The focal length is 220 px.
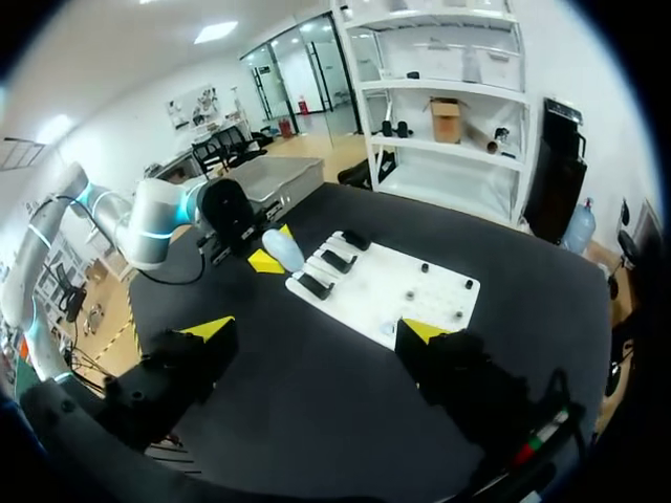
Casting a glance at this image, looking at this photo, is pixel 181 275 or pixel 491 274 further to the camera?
pixel 181 275

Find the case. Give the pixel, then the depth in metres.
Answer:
(283, 249), 0.233 metres

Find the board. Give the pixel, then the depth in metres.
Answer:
(405, 303), 0.303 metres

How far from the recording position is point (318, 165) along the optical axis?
59.5 cm

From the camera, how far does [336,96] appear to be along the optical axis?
9.525 ft

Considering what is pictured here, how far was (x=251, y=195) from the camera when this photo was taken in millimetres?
726

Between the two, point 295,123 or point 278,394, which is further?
point 295,123

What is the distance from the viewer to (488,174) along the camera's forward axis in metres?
1.391

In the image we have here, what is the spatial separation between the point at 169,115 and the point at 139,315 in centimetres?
441.7

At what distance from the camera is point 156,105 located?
263.5cm

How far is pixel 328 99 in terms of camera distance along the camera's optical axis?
107.42 inches

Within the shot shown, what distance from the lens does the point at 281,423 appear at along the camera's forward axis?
212 millimetres

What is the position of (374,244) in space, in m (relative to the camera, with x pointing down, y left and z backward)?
(0.000, -0.096, -0.405)

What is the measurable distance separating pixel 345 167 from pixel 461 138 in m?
1.483

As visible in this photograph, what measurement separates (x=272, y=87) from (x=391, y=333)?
4838 mm

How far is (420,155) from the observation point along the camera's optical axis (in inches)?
69.91

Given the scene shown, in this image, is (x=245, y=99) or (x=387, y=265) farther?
(x=245, y=99)

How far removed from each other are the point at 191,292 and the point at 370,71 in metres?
3.003

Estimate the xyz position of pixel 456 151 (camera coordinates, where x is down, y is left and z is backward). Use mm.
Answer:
(-567, -812, -1084)
